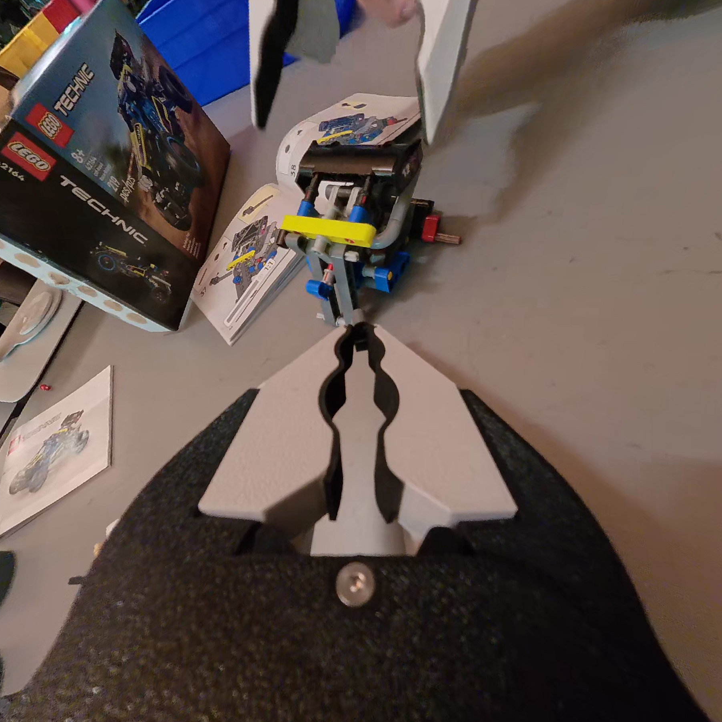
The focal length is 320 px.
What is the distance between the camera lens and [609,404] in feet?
0.444

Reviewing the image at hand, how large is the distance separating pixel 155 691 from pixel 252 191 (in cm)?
36.9

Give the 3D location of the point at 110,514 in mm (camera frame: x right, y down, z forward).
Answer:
(-176, 107, 224)

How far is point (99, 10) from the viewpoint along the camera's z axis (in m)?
0.257

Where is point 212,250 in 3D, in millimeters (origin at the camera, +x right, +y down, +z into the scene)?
(-140, -104, 301)

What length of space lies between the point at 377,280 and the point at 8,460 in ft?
1.237

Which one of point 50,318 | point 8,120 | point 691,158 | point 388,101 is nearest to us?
point 691,158

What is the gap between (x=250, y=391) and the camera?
0.313 feet

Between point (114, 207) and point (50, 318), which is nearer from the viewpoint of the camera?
point (114, 207)

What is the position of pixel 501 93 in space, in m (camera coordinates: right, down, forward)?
(0.103, -0.197, 0.239)

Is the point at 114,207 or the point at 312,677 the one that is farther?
the point at 114,207

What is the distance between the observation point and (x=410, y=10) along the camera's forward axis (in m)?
0.184

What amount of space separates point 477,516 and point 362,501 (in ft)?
0.347

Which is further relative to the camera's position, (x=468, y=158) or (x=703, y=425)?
(x=468, y=158)

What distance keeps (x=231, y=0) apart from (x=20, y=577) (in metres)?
0.594

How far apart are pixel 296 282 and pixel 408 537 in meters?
0.186

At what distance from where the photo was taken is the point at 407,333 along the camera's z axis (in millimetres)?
188

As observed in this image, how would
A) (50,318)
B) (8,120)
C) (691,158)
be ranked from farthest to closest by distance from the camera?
(50,318) > (8,120) > (691,158)

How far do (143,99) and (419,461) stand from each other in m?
0.380

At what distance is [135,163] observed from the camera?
0.258 m

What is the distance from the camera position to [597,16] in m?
0.230

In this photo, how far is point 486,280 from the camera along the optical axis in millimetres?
181

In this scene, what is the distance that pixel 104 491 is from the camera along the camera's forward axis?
235 millimetres
